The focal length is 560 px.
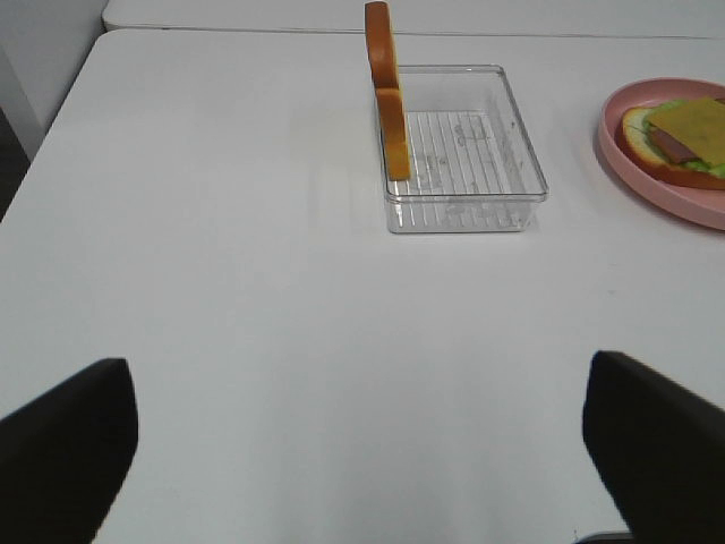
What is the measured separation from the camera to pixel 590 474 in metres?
0.356

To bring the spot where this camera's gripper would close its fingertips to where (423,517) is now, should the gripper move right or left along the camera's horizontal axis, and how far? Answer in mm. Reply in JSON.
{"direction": "right", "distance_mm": 37}

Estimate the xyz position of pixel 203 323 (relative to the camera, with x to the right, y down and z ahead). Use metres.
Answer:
(-0.117, 0.057, 0.417)

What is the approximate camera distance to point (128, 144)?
0.546 meters

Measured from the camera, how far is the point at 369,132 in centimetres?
57.3

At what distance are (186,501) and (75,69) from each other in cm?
50.0

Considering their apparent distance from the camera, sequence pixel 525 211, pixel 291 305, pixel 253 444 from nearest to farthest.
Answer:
pixel 253 444 → pixel 291 305 → pixel 525 211

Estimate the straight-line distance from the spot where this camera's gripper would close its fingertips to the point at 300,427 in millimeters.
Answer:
265

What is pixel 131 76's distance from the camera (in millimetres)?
619

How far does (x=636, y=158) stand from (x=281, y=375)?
1.257 ft

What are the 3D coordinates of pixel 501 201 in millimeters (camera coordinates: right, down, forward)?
(114, -37, 453)

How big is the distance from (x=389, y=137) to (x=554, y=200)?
0.543 feet

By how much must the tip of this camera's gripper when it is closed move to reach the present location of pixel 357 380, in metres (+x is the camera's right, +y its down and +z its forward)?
(-0.002, 0.061, 0.270)

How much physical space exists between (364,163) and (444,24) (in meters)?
0.291

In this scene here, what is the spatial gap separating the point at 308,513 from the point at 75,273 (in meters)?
0.261

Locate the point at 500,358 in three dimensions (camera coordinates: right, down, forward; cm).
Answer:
(10.2, 8.1, 40.7)

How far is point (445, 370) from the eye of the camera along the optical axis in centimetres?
39.9

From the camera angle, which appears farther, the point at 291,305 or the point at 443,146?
the point at 443,146

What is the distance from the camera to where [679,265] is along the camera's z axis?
0.470 meters

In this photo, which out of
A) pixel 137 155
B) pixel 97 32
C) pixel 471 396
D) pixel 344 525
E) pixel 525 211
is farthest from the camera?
pixel 97 32

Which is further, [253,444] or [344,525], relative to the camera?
[253,444]

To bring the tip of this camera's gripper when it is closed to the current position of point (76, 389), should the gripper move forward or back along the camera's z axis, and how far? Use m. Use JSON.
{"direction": "back", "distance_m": 0.021}

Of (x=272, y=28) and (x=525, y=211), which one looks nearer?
(x=525, y=211)

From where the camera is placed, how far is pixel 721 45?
0.705 metres

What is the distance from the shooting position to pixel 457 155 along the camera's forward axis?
1.818 feet

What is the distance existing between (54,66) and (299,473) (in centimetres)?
49.0

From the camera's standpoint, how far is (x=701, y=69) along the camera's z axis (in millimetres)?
667
